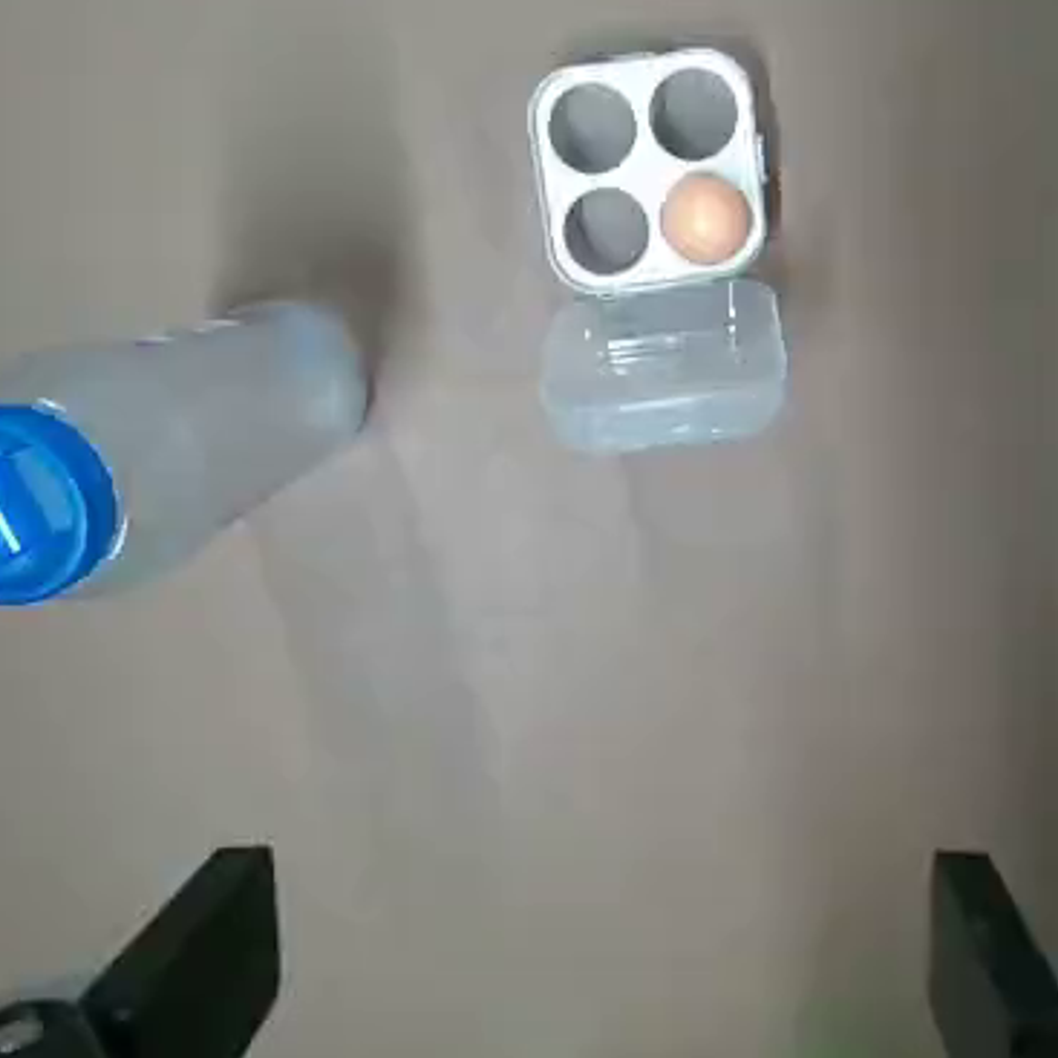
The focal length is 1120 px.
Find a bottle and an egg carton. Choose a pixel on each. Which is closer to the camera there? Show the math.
Bottle: pixel (93, 462), depth ≈ 34.5 cm
Egg carton: pixel (624, 128), depth ≈ 51.8 cm
Depths: 34.5 < 51.8
Closer: bottle
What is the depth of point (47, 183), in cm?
55.3
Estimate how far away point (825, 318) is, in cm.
55.7
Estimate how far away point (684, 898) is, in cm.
64.2
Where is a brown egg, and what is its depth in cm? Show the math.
Position in the image: (707, 214)
Opposite edges: (674, 187), (737, 250)
Span in the image = √((737 - 674)² + (250 - 187)²) = 89 px
Real span ≈ 4.0 cm
Distance = focal length × real span / span in the image = 1120 × 4.0 / 89 = 50.3 cm
